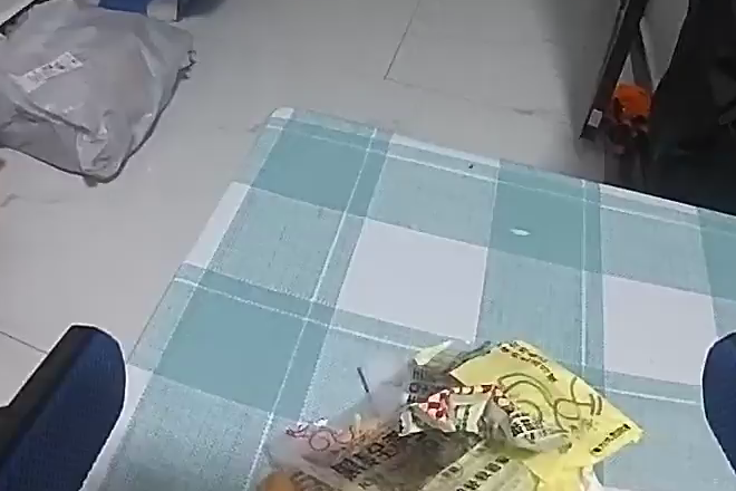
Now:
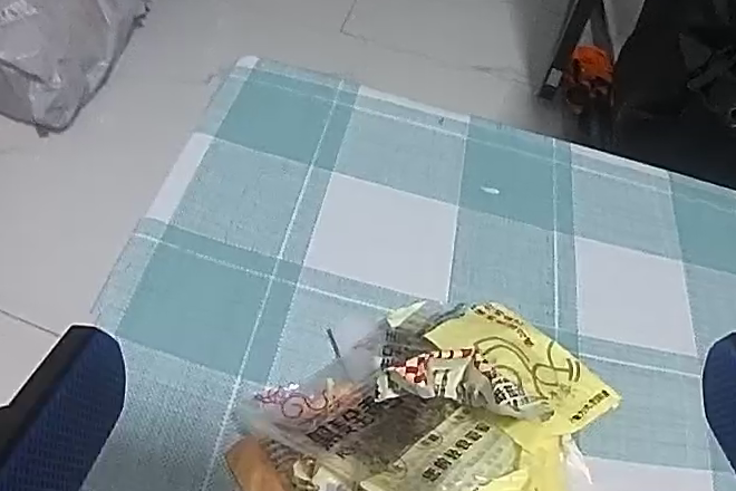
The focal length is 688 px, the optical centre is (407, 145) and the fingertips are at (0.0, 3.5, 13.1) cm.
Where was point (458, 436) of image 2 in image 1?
[478, 468]
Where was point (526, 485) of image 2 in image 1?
out of view
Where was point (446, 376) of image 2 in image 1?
[467, 411]
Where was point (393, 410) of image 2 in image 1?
[417, 443]
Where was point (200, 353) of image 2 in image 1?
[235, 391]
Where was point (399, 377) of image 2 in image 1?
[422, 412]
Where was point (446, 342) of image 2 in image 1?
[470, 378]
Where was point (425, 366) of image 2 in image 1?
[446, 402]
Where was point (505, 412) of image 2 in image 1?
[523, 445]
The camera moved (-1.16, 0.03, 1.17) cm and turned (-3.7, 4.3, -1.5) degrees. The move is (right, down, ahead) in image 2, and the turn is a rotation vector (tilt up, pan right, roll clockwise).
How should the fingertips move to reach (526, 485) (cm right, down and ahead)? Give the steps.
Match in image 1: out of view, so can't triangulate
Estimated depth ≈ 19.7 cm
Right of the camera ≈ 3.8 cm
Down from the camera ≈ 10.8 cm
From the fingertips = (right, down, depth) - fingertips = (3.8, 10.8, 19.7) - (0.0, 3.5, 13.1) = (3.8, 7.3, 6.6) cm
Between the fingers? no
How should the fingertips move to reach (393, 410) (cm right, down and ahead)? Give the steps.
Match in image 1: (417, 443)
Lens distortion: large, but it has little effect on this depth
Corrected for the turn = (417, 443) rotated by (3.7, -4.3, 1.5) degrees = (359, 392)
Disparity in x = 359 - 393 = -34 px
Pixels from centre = 359 - 407 = -48 px
Depth = (focal length · move right - pixels from centre · move ahead) / disparity = (688 · (-1.16) - (-48) · 1.17) / (-34) = (-798.08 - (-56.16)) / (-34) = -741.92 / (-34) = 21.8 cm
Right of the camera ≈ -0.5 cm
Down from the camera ≈ 8.8 cm
From the fingertips = (right, down, depth) - fingertips = (-0.5, 8.8, 21.8) - (0.0, 3.5, 13.1) = (-0.5, 5.3, 8.7) cm
Between the fingers? no
